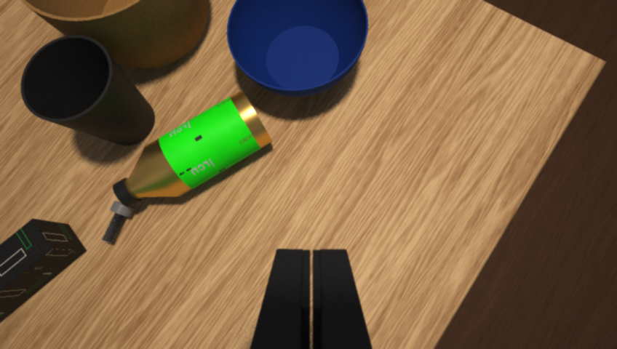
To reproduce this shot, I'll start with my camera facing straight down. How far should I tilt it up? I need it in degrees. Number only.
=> 14
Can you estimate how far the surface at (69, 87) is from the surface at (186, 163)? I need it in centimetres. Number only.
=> 16.2
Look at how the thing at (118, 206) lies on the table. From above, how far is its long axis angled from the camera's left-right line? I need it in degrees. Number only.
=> 69
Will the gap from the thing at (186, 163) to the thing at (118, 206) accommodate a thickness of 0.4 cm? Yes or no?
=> Yes.
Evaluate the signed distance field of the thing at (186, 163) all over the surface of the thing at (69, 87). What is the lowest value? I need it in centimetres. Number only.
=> 3.0
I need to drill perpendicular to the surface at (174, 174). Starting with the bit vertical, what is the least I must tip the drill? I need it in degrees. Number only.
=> 40
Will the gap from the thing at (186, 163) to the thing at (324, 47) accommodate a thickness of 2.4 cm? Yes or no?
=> No.
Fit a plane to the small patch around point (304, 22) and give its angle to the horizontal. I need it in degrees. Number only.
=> 51
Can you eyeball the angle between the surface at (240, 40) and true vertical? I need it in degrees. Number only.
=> 21
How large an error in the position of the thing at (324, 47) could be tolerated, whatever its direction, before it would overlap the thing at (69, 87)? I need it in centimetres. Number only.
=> 11.1
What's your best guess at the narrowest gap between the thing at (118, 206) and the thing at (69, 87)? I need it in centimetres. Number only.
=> 6.9
